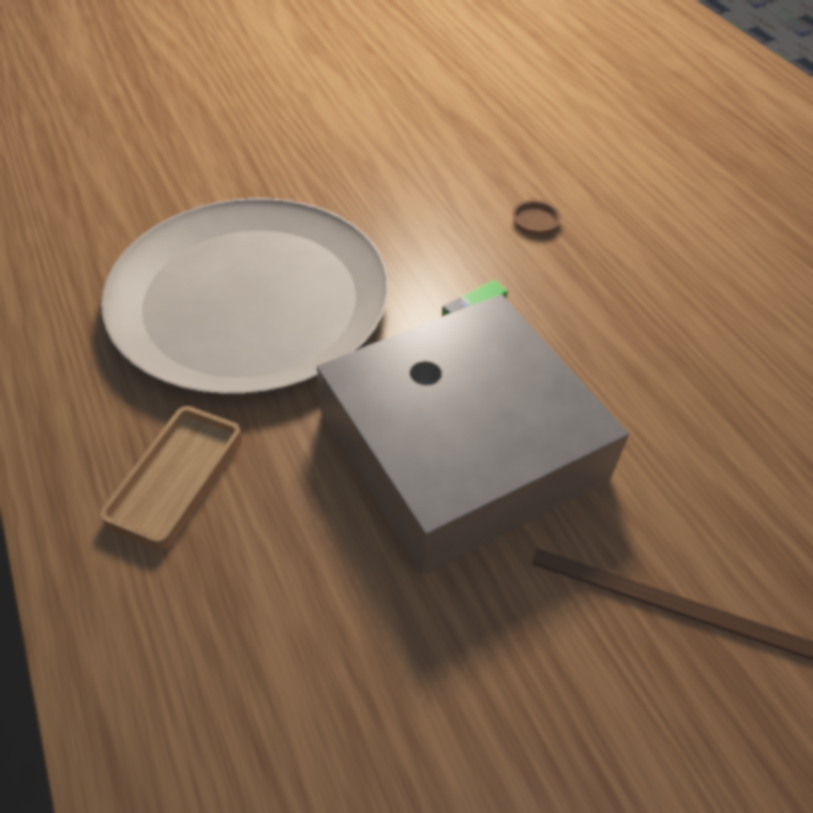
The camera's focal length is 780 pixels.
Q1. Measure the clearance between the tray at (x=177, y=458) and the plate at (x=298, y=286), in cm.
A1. 1.6

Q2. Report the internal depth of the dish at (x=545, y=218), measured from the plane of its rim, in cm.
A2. 0.8

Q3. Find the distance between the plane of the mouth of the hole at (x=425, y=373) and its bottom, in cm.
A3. 2.3

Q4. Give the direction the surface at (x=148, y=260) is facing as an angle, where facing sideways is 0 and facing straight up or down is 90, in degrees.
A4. 64

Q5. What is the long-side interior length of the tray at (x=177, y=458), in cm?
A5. 11.4

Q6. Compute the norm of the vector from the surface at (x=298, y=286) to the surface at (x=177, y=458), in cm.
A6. 22.3

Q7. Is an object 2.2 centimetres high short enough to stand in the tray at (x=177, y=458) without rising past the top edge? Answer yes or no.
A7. No.

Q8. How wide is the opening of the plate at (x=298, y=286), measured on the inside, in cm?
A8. 26.7

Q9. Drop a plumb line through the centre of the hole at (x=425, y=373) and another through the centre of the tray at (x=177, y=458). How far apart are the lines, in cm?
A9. 21.2

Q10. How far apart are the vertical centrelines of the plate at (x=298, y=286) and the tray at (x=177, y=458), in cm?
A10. 21.1

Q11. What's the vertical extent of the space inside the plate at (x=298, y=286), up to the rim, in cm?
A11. 1.8

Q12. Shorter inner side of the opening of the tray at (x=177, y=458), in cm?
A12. 5.2

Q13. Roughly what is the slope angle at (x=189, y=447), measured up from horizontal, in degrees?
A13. 0

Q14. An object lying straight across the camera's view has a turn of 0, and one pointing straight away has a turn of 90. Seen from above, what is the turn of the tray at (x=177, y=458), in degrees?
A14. 68

